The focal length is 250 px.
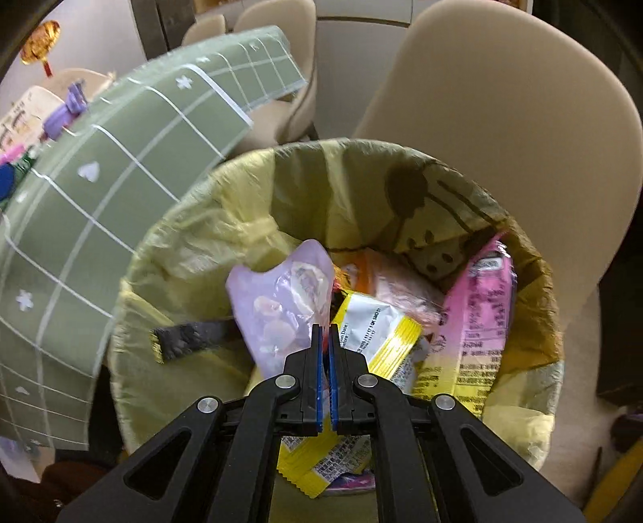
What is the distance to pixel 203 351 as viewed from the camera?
117mm

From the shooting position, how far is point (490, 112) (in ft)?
0.672

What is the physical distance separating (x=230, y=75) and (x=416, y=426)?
28.1 centimetres

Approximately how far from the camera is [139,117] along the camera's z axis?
0.359 ft

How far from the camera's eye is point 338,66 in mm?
812

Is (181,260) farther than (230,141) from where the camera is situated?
No

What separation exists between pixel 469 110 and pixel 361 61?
2.797 feet

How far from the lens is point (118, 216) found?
0.394 feet

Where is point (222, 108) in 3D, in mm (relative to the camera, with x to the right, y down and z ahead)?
(-78, -129, 155)

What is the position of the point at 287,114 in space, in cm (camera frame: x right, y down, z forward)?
(-10.6, -47.6, 64.6)

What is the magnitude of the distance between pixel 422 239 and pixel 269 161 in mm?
107

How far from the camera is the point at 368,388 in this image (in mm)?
73

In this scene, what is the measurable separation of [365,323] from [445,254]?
0.250 feet

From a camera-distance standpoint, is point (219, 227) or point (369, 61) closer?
point (219, 227)

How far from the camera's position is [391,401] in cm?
6.6

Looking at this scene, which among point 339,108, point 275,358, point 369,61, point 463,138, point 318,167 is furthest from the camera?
point 339,108

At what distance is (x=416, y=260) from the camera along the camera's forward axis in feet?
0.546

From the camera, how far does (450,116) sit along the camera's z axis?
247 millimetres

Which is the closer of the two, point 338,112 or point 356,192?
point 356,192

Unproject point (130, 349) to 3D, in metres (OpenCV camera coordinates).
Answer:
(-0.086, 0.035, 0.083)

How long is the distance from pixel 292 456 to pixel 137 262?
112 mm

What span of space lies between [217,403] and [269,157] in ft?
0.399

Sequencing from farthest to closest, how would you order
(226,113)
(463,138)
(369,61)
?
(369,61) → (463,138) → (226,113)
